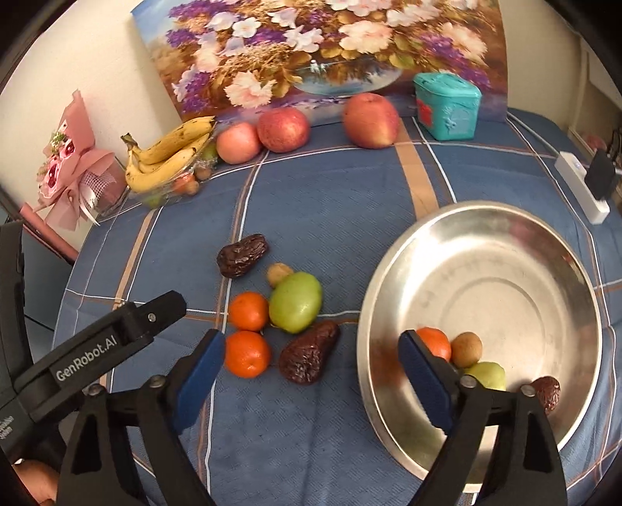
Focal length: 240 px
1. 10 mm of clearance, enough for the date located at <309, 352>?
No.
2. I'd like to know which is nearer the camera: the date located at <309, 352> or the small brown fruit located at <278, 272>.
date
3. From where this photo was taken, how far away is the green fruit located at <296, 301>? In mm, please. Just the number.
178
4. What is the true 3D distance from the bowl located at <482, 218> to the small brown fruit located at <278, 272>? In mm, please. Just the number.
191
